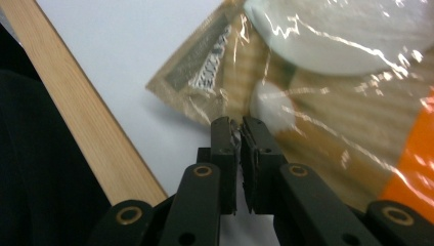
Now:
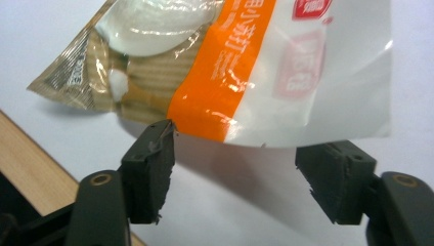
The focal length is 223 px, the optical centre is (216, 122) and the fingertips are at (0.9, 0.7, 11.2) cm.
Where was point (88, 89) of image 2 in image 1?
[219, 100]
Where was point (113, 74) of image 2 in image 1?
[265, 90]
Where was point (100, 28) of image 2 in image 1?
[254, 12]
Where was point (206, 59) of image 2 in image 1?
out of view
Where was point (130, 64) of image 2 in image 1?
[297, 80]
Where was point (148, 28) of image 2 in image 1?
[335, 29]
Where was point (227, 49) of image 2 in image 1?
out of view
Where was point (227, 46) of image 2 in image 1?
out of view
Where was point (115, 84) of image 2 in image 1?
[268, 108]
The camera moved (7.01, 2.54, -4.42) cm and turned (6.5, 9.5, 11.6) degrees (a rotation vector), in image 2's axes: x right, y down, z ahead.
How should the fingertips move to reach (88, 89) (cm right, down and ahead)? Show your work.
Same point in image 1: (219, 100)
Lens distortion: small
With the camera's turn undone = (219, 100) rotated by (-6.5, -9.5, -11.6) degrees = (180, 129)
Shift in x = 180 - 88 = 92 px
Pixels from centre = 180 - 216 = -36 px
Depth = (focal length * move right - pixels from centre * move ahead) / shift = (223 * 7.01 - (-36) * (-4.42)) / 92 = (1563.23 - 159.12) / 92 = 1404.11 / 92 = 15.3 cm
Right of the camera = (x - centre x) * depth / focal length = (88 - 216) * 15.3 / 223 = -8.8 cm
Down from the camera = (y - centre y) * depth / focal length = (89 - 122) * 15.3 / 223 = -2.3 cm
Offset = (right, down, depth) - fingertips = (-8.8, -2.3, 15.3) - (0.9, 0.7, 11.2) = (-9.7, -3.0, 4.1) cm
Between the fingers? no
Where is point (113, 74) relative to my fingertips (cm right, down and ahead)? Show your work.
Same point in image 1: (265, 90)
Lens distortion: small
With the camera's turn undone = (265, 90) rotated by (-6.5, -9.5, -11.6) degrees = (223, 111)
Shift in x = 223 - 113 = 110 px
Pixels from centre = 223 - 216 = 7 px
Depth = (focal length * move right - pixels from centre * move ahead) / shift = (223 * 7.01 - 7 * (-4.42)) / 110 = (1563.23 - (-30.94)) / 110 = 1594.17 / 110 = 14.5 cm
Right of the camera = (x - centre x) * depth / focal length = (113 - 216) * 14.5 / 223 = -6.7 cm
Down from the camera = (y - centre y) * depth / focal length = (74 - 122) * 14.5 / 223 = -3.1 cm
Offset = (right, down, depth) - fingertips = (-6.7, -3.1, 14.5) - (0.9, 0.7, 11.2) = (-7.6, -3.8, 3.3) cm
Between the fingers? no
